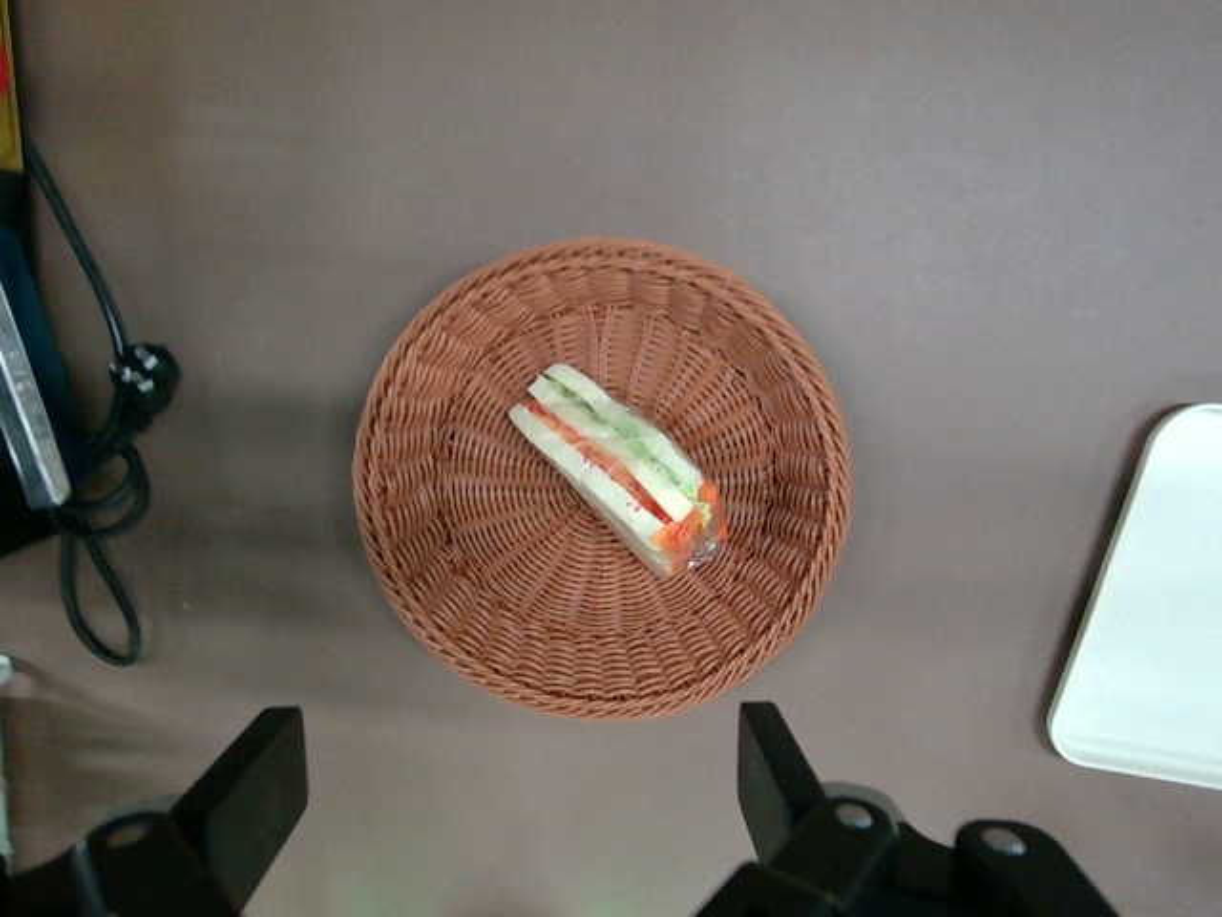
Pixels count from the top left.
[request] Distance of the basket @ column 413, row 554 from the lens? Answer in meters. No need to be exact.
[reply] Close to 0.47 m.
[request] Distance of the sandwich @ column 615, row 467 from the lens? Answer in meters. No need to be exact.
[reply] Close to 0.39 m.
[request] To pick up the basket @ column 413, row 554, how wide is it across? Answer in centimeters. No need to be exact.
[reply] 29 cm
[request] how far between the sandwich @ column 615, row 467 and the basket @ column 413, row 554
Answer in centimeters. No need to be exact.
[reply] My estimate is 16 cm.
